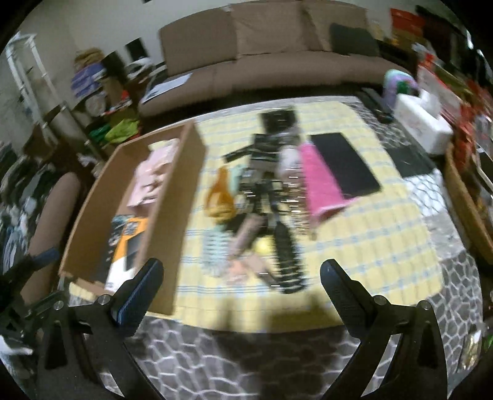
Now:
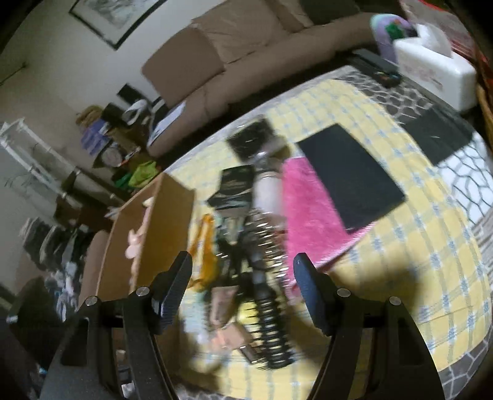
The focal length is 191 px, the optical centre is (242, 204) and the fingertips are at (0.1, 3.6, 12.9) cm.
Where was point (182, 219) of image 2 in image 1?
[196, 166]
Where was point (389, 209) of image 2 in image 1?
[370, 192]
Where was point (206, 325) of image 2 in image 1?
[224, 255]
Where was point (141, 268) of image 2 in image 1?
[168, 190]
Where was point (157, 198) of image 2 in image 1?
[186, 138]
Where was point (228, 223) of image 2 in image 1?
[252, 173]
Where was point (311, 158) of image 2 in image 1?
[320, 148]
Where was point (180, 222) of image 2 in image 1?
[194, 167]
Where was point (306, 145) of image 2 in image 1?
[317, 139]
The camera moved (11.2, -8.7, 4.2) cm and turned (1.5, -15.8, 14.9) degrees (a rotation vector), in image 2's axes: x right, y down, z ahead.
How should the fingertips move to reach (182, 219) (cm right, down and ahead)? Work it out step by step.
Match in image 1: (196, 166)
Lens distortion: small
With the camera's turn undone = (196, 166) rotated by (-1.5, 15.8, -14.9) degrees = (242, 178)
Disparity in x = 242 - 182 = 60 px
Pixels from centre = 242 - 242 = 0 px
Depth = (focal length * move right - pixels from centre * move ahead) / disparity = (191 * 11.2 - 0 * 4.2) / 60 = (2139.2 - 0) / 60 = 2139.2 / 60 = 35.7 cm
Right of the camera: about -11.5 cm
Down from the camera: about 2.8 cm
Offset = (right, down, depth) - fingertips = (-11.5, 2.8, 35.7) - (0.1, 3.6, 12.9) = (-11.6, -0.8, 22.8) cm
Between the fingers? no
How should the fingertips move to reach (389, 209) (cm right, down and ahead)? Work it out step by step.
Match in image 1: (370, 192)
Lens distortion: too large to triangulate
Estimated depth: about 16.3 cm
Right of the camera: about 16.2 cm
Down from the camera: about 0.5 cm
Offset = (right, down, depth) - fingertips = (16.2, 0.5, 16.3) - (0.1, 3.6, 12.9) = (16.1, -3.1, 3.4) cm
Between the fingers? no
